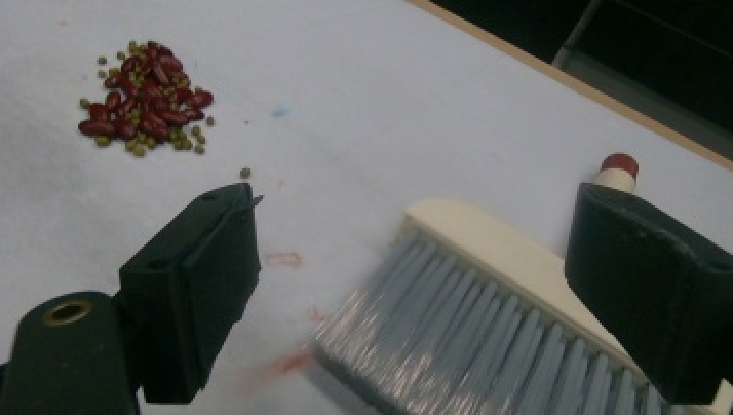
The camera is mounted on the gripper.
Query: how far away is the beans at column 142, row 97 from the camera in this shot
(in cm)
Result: 22.5 cm
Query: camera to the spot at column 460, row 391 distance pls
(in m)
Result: 0.154 m
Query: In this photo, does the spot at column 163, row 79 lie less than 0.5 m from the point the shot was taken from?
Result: Yep
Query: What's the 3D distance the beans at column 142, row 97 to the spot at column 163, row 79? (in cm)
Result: 2.0 cm
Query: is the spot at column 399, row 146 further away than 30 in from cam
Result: Nope
